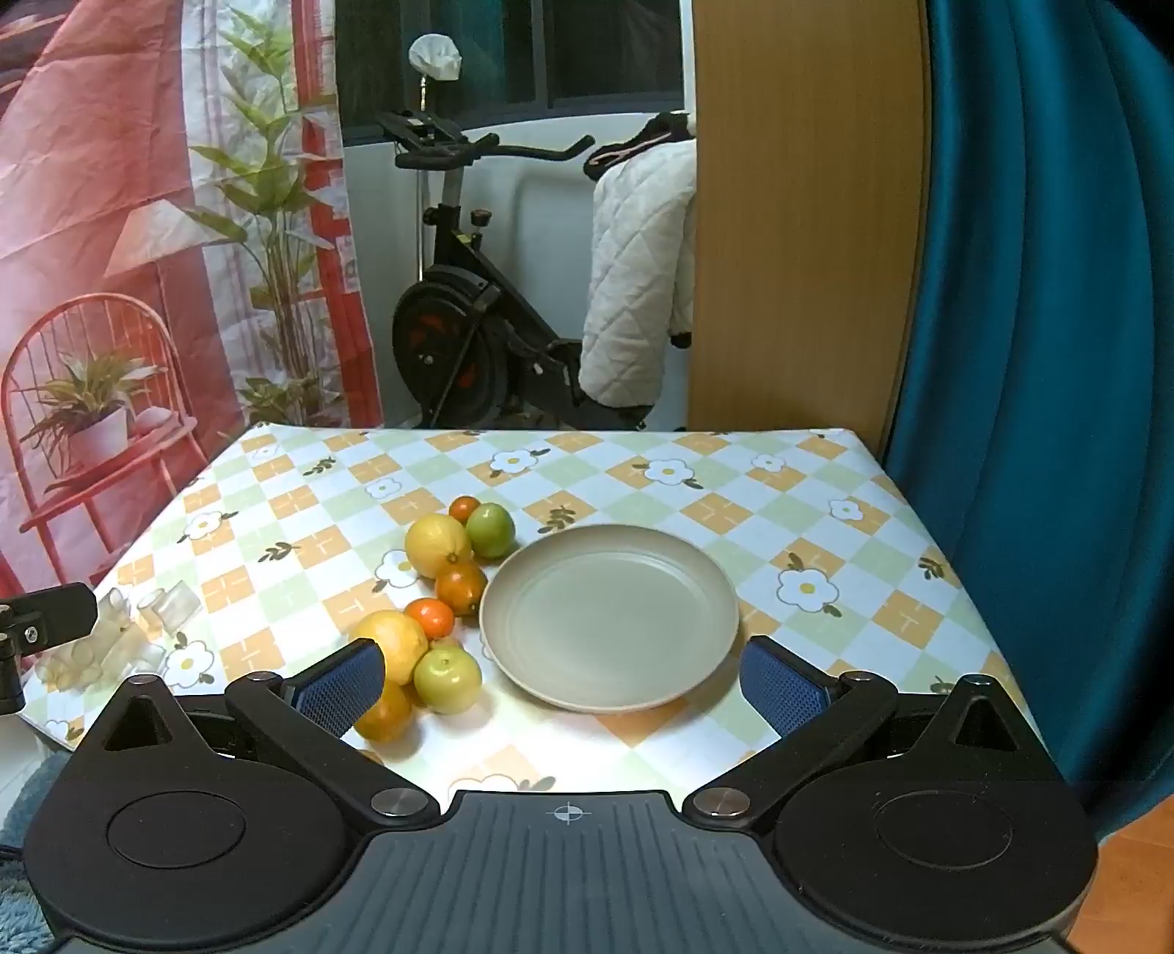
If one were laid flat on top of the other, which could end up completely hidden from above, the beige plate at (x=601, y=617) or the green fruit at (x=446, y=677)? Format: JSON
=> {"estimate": "the green fruit"}
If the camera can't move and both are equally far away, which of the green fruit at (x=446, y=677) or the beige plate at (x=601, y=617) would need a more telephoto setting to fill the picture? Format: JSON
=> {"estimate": "the green fruit"}
